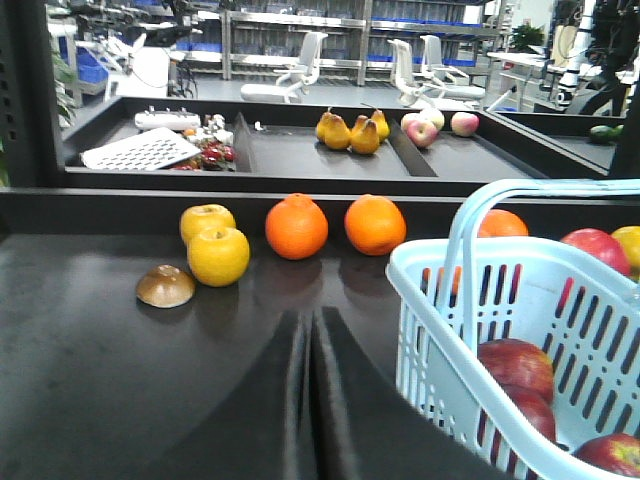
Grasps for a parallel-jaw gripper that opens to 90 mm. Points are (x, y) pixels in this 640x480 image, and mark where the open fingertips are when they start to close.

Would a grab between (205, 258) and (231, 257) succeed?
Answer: No

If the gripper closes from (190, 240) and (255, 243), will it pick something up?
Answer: No

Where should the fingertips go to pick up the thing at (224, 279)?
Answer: [[183, 258], [253, 257]]

